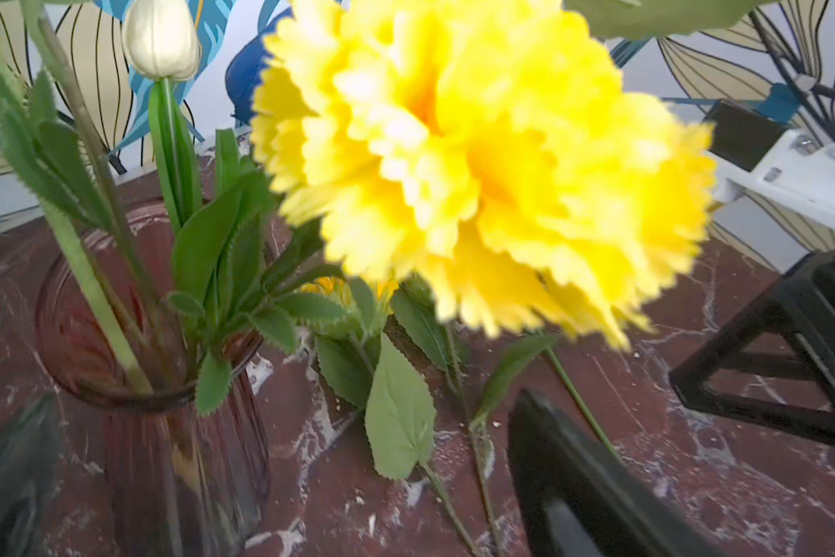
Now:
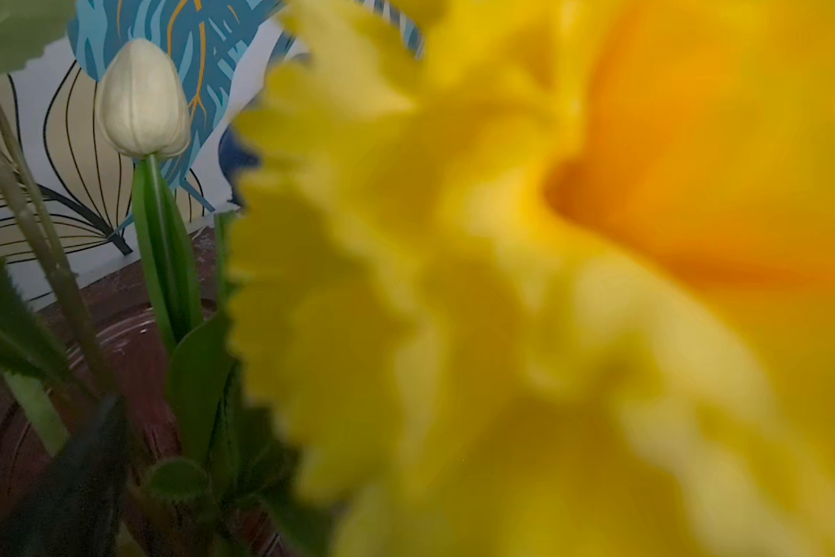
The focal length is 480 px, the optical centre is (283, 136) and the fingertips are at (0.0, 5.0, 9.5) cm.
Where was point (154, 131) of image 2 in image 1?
[170, 58]
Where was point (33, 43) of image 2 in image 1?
out of view
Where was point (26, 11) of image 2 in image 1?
out of view
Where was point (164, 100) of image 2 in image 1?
[179, 32]
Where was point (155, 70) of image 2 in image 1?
[172, 5]
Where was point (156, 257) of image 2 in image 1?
[167, 161]
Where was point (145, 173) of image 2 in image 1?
[159, 93]
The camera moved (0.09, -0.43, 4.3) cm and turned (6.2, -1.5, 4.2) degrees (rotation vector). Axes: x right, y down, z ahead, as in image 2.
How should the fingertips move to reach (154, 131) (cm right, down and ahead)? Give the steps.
Same point in image 1: (170, 58)
Lens distortion: small
Corrected for the turn = (170, 58) rotated by (-6.2, 1.5, -4.2) degrees = (181, 119)
Disparity in x = 181 - 154 = 27 px
Pixels from centre = 181 - 283 = -102 px
Depth = (focal length × move right - pixels from centre × move ahead) / disparity = (480 × 0.09 - (-102) × 4.3) / 27 = (43.2 - (-438.6)) / 27 = 481.8 / 27 = 17.8 cm
Right of the camera = (x - centre x) × depth / focal length = (154 - 283) × 17.8 / 480 = -4.8 cm
Down from the camera = (y - centre y) × depth / focal length = (131 - 136) × 17.8 / 480 = -0.2 cm
From the fingertips = (right, down, depth) - fingertips = (-4.8, -0.2, 17.8) - (0.0, 5.0, 9.5) = (-4.8, -5.2, 8.3) cm
Is that point where the fingertips would close? no
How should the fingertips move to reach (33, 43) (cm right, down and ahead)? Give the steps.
Same point in image 1: out of view, so can't triangulate
Depth by eye ≈ 10.7 cm
Right of the camera = (x - centre x) × depth / focal length = (33 - 283) × 10.7 / 480 = -5.6 cm
Down from the camera = (y - centre y) × depth / focal length = (43 - 136) × 10.7 / 480 = -2.1 cm
From the fingertips = (right, down, depth) - fingertips = (-5.6, -2.1, 10.7) - (0.0, 5.0, 9.5) = (-5.6, -7.1, 1.2) cm
Is that point where the fingertips would close? no
